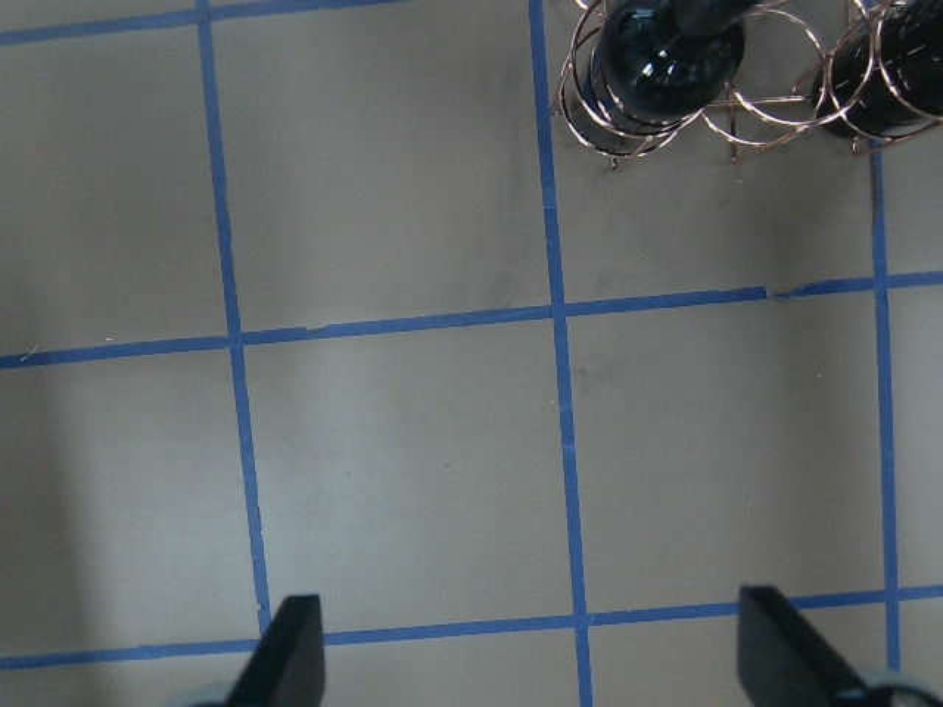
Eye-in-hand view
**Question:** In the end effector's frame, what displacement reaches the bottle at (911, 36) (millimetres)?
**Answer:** 223 mm to the right, 210 mm up, 223 mm forward.

